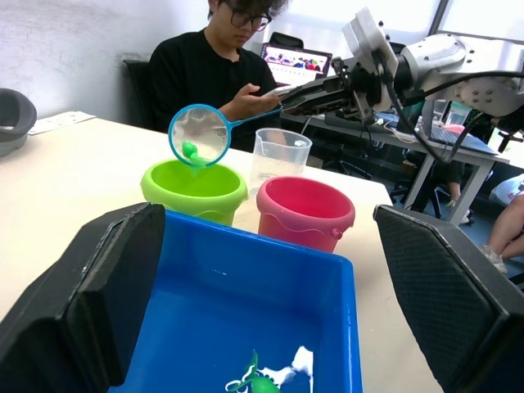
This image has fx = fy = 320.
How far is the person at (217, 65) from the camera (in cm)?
107.5
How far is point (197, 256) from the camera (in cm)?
31.0
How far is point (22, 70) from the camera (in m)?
0.651
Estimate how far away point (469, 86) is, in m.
0.334
